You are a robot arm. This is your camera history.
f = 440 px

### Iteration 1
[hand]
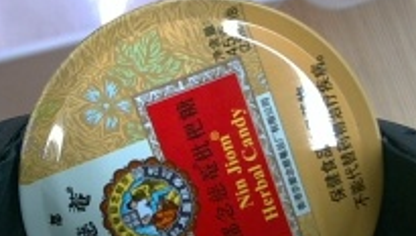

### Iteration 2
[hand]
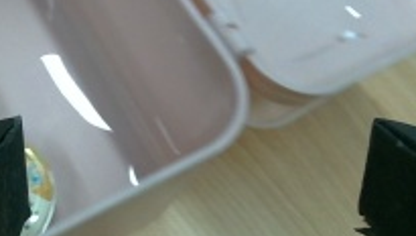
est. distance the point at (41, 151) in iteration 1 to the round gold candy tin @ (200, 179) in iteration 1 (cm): 3
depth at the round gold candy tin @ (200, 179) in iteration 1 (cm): 8
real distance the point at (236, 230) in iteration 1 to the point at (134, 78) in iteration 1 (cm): 3
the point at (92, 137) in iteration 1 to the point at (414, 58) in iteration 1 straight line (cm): 30
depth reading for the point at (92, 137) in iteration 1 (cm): 8
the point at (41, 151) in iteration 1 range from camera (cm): 8
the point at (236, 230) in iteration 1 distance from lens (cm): 8
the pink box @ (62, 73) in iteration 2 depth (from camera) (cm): 27
